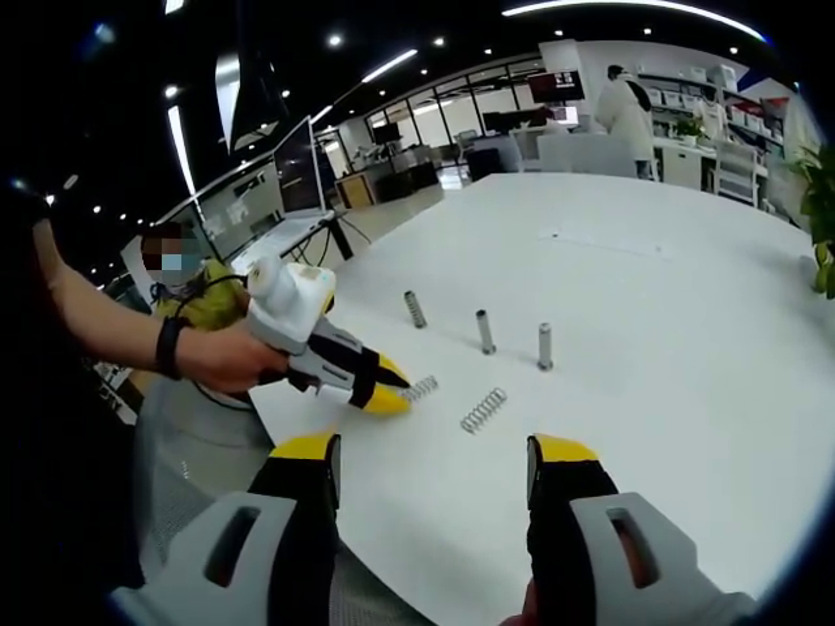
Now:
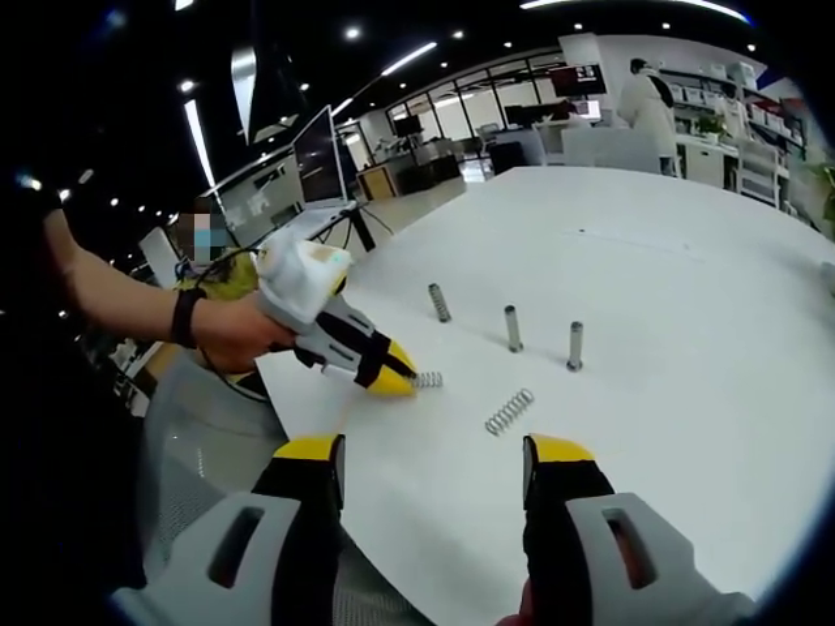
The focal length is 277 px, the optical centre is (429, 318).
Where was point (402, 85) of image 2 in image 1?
[382, 92]
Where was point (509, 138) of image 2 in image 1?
[487, 145]
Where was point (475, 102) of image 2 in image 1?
[454, 109]
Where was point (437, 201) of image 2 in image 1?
[415, 208]
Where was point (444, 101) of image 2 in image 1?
[423, 108]
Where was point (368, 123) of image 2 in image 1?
[347, 130]
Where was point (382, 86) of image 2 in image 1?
[362, 93]
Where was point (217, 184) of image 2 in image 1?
[197, 192]
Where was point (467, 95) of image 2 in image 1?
[446, 102]
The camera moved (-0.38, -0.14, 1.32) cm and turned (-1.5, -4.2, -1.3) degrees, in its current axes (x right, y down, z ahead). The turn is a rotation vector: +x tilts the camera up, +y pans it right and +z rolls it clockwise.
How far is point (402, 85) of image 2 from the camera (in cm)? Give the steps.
Match in image 1: (382, 92)
Lens distortion: too large to triangulate
Estimated depth ≈ 438.9 cm
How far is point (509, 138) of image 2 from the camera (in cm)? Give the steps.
Match in image 1: (487, 145)
Lens distortion: too large to triangulate
Estimated depth ≈ 378.2 cm
